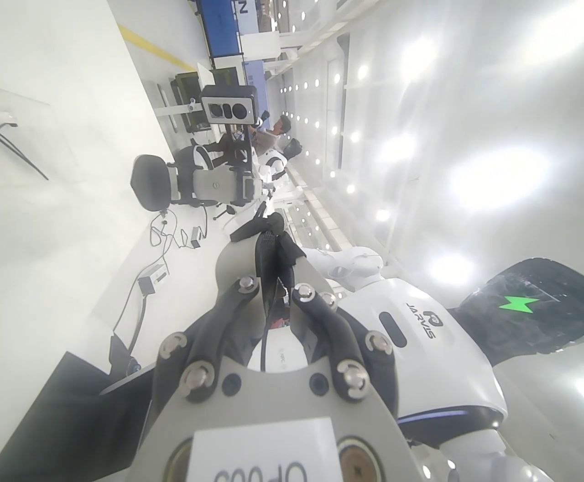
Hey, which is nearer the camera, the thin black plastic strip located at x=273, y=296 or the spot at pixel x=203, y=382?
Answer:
the spot at pixel x=203, y=382
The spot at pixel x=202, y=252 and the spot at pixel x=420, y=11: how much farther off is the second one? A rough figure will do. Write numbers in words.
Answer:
two feet
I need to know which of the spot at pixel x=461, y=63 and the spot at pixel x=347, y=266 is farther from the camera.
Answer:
the spot at pixel x=461, y=63
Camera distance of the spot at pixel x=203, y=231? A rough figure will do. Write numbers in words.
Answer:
nine feet
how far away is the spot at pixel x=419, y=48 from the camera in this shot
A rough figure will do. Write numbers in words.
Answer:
eleven feet
